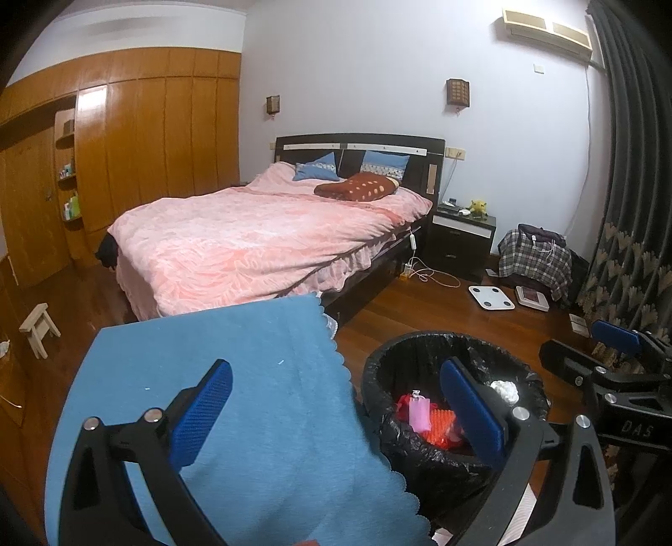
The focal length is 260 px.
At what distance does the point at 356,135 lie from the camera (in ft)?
7.080

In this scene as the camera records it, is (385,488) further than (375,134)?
No

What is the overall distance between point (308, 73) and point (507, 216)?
252.5 cm

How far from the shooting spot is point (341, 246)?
1113 millimetres

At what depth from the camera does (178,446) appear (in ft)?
0.207

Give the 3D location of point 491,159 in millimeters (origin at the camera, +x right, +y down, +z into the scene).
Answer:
(1248, -1022, 1618)

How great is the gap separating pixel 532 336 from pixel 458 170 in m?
1.419

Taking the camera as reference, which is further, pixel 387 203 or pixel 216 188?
pixel 216 188

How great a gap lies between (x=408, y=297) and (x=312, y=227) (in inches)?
32.54

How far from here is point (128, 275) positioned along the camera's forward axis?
3.484 ft

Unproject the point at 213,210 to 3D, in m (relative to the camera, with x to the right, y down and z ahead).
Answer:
(-0.752, -0.458, 1.391)

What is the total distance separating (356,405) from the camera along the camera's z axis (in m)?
0.372

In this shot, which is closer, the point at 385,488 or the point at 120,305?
the point at 385,488

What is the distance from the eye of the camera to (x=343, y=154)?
229.2cm

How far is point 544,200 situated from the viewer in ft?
4.819

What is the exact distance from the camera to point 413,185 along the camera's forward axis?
6.626ft

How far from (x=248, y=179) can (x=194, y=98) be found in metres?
1.478

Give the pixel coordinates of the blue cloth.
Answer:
(235,378)
